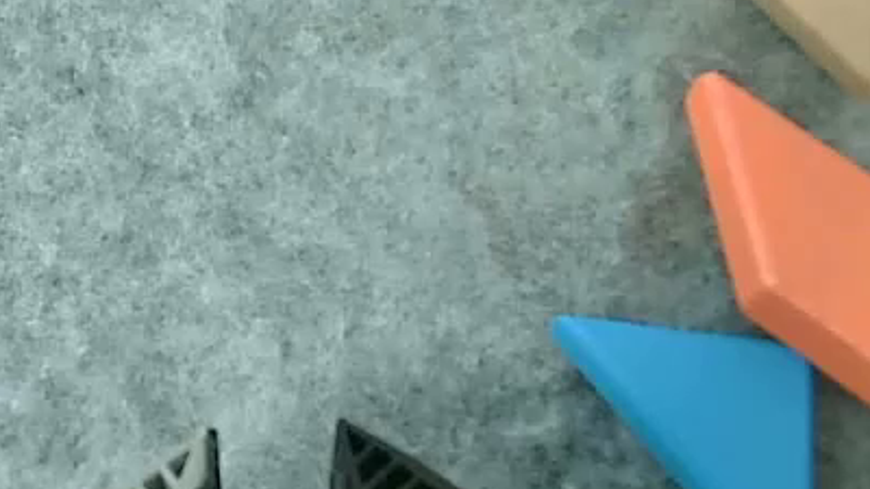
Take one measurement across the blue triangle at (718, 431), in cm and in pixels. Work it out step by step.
Actual size ≈ 2.1 cm
Opposite edges: (672, 471), (803, 360)
Size in pixels = √((803 - 672)² + (471 - 360)²) = 172 px
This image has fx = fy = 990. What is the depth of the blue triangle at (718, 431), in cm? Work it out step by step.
Depth = focal length × actual size / size in pixels = 990 × 2.1 / 172 = 12.1 cm
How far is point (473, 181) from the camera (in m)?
0.134
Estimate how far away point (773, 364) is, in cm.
12.1
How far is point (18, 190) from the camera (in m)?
0.142
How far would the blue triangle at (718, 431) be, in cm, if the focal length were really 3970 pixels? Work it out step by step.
Depth = focal length × actual size / size in pixels = 3970 × 2.1 / 172 = 48.5 cm
